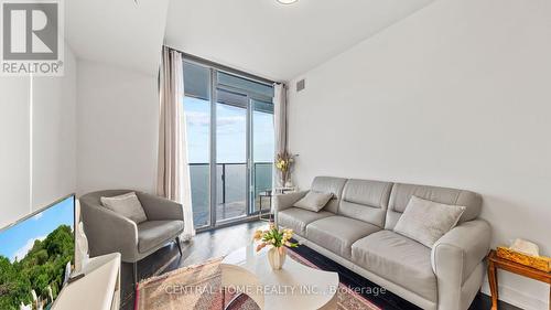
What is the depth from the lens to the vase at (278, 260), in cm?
156.6
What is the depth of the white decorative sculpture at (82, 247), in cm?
138.4
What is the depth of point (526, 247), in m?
1.602
